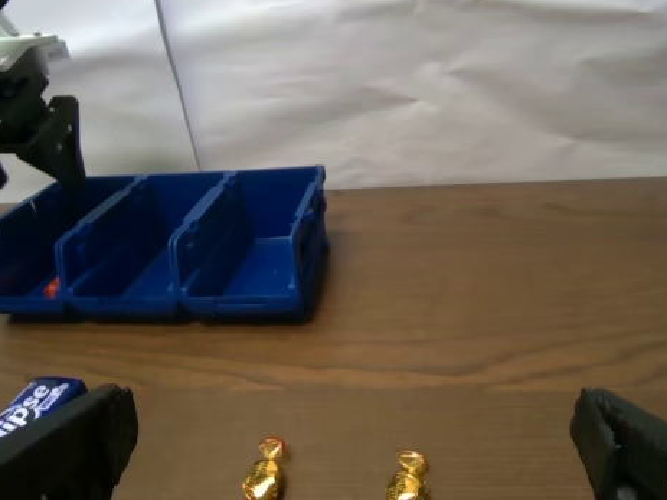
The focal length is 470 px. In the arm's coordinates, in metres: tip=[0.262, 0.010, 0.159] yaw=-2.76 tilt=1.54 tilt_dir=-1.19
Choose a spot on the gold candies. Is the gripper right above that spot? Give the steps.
Gold candies: pixel (264, 471)
Where the gripper would land: below the picture
Error right in the picture ≈ -0.068 m
Error up in the picture ≈ 0.090 m
Picture right, in the arm's axes = (cos(yaw), sin(yaw)) = (cos(-2.76), sin(-2.76)) = (-0.928, -0.372)
Picture up, in the arm's axes = (-sin(yaw), cos(yaw)) = (0.372, -0.928)
Move = error right · picture right + error up · picture up = -0.068 · (-0.928, -0.372) + 0.090 · (0.372, -0.928) = (0.097, -0.058) m
New position = tip + move = (0.262, 0.010) + (0.097, -0.058) = (0.359, -0.048) m
Length of the move = √(0.097² + (-0.058)²) = 0.113 m
Lined up (within 0.02 m)? 0.113 ≥ 0.02, so no
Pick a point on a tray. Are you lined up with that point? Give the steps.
Tray: pixel (255, 270)
Where the gripper would land: below the picture
Error right in the picture ≈ -0.121 m
Error up in the picture ≈ 0.315 m
Picture right, in the arm's axes = (cos(yaw), sin(yaw)) = (cos(-2.76), sin(-2.76)) = (-0.928, -0.372)
Picture up, in the arm's axes = (-sin(yaw), cos(yaw)) = (0.372, -0.928)
Move = error right · picture right + error up · picture up = -0.121 · (-0.928, -0.372) + 0.315 · (0.372, -0.928) = (0.229, -0.247) m
New position = tip + move = (0.262, 0.010) + (0.229, -0.247) = (0.491, -0.237) m
Length of the move = √(0.229² + (-0.247)²) = 0.337 m
Lined up (within 0.02 m)? 0.337 ≥ 0.02, so no
